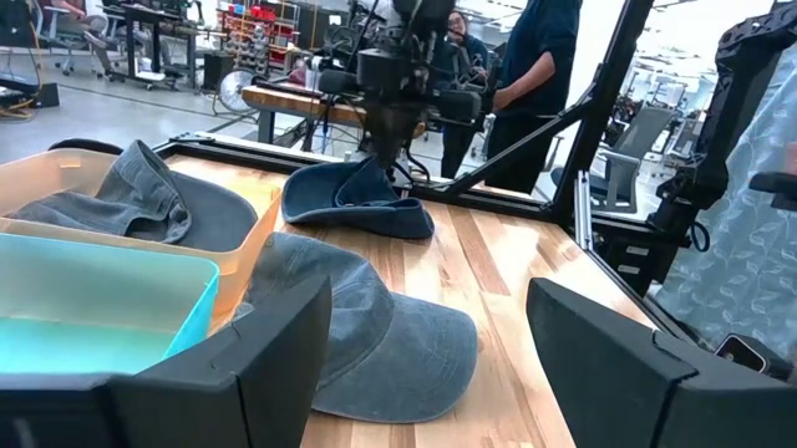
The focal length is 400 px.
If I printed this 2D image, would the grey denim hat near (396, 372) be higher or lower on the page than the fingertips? lower
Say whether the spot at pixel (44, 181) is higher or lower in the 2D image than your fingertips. higher
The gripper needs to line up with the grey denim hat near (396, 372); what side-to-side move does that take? 1.4 cm left
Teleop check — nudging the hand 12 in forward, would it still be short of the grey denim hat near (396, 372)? no
